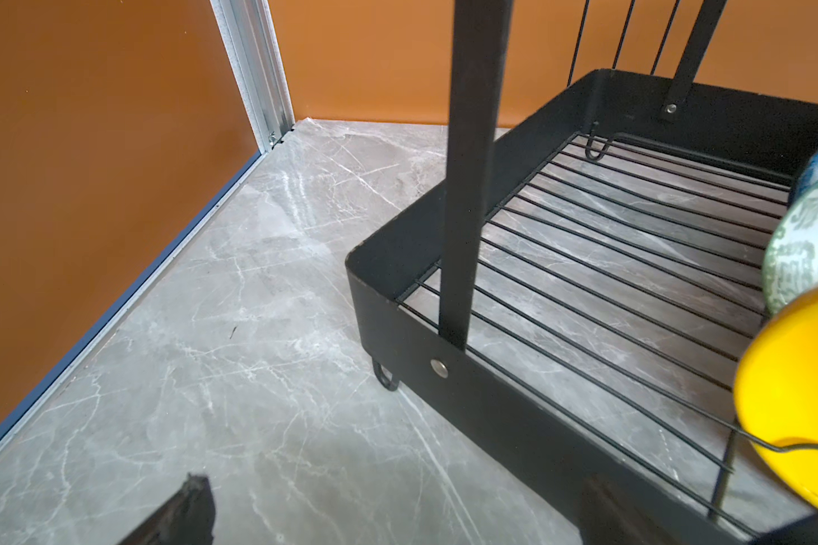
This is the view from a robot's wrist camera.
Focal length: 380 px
Is the pointing axis of your fingers within 50 mm of the dish rack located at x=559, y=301? (yes/no) -> No
Camera distance of the dish rack in millimeters? -> Roughly 227 mm
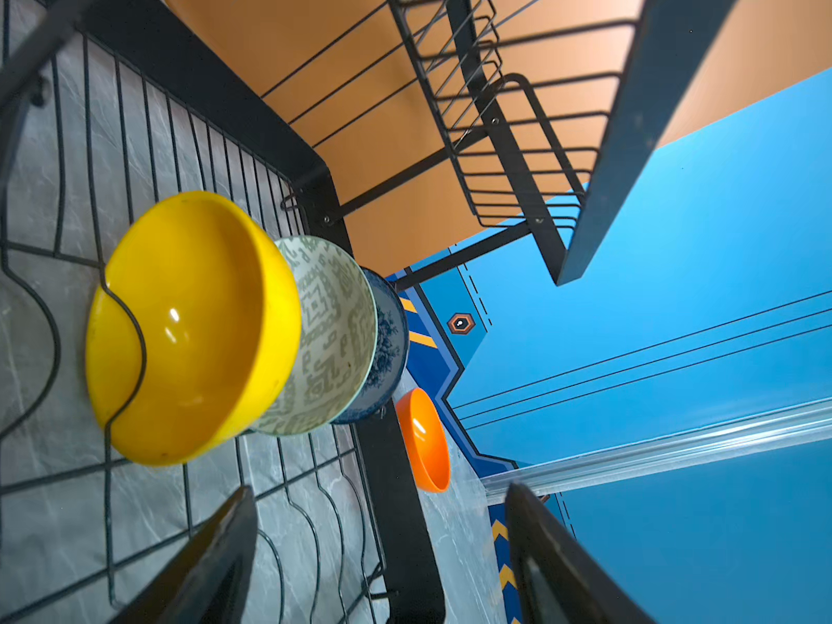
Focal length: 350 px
Camera distance of the orange bowl located at x=429, y=425 in millimeters? -> Roughly 467 mm
